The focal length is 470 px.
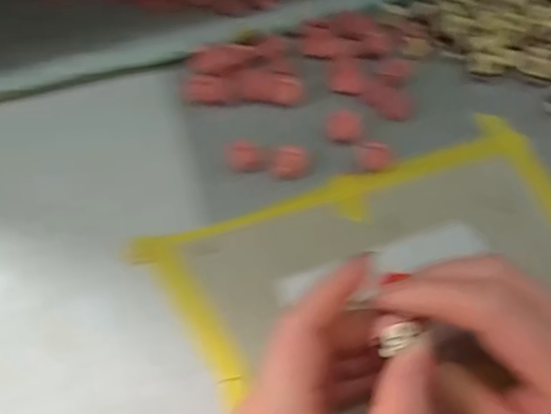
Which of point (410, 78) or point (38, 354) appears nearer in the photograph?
point (38, 354)

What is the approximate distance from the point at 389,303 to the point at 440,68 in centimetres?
19.2

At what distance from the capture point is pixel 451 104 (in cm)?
31.3

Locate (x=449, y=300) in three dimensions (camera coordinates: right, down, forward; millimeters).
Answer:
(69, 37, 186)

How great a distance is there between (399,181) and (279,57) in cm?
11.5

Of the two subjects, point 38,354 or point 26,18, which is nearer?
point 38,354

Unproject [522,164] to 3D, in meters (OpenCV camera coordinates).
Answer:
(0.151, -0.026, 0.288)

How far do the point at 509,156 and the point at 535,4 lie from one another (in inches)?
4.95

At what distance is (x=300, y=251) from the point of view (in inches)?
10.55

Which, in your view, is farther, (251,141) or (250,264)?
(251,141)

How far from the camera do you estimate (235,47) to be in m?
0.32

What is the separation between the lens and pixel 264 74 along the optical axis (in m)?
0.31

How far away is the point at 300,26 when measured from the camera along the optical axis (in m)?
0.33

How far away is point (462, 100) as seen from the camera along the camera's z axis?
314 mm

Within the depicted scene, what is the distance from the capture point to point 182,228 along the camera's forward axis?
285 mm

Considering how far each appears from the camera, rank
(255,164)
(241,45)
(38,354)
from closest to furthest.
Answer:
(38,354) < (255,164) < (241,45)

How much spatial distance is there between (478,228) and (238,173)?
0.482 feet

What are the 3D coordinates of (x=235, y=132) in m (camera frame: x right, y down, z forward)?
(-0.025, -0.047, 0.296)

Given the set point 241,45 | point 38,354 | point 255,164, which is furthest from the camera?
point 241,45

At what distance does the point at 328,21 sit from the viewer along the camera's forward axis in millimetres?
334

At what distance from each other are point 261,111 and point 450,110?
0.12 meters

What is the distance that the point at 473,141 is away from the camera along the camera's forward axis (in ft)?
0.98

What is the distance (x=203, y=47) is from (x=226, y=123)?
0.07 m
